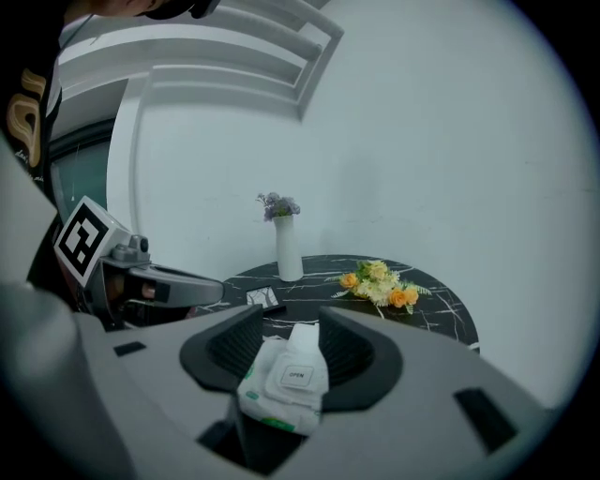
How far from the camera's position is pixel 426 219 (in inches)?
16.18

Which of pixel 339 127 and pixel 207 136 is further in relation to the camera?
pixel 339 127

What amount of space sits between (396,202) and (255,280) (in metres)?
0.660

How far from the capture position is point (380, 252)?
0.599 m

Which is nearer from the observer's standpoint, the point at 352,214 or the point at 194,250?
the point at 194,250

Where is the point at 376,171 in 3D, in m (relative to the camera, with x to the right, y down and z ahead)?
(0.359, -0.297, 0.535)

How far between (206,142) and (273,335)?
0.812 metres

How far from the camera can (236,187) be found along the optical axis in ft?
2.082

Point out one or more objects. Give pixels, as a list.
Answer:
- pack (282,385)

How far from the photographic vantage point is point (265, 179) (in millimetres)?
717

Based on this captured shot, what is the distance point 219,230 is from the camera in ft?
1.981

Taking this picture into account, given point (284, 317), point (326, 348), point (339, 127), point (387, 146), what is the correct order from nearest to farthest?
point (326, 348) → point (284, 317) → point (387, 146) → point (339, 127)

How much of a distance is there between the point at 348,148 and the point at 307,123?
1.292 feet

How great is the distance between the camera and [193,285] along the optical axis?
125 mm

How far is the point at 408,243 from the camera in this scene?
48.3 cm

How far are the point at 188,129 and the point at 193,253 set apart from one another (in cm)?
58.9

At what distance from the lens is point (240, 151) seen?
629mm

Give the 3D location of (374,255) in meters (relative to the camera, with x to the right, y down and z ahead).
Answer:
(0.385, 0.082, 0.624)
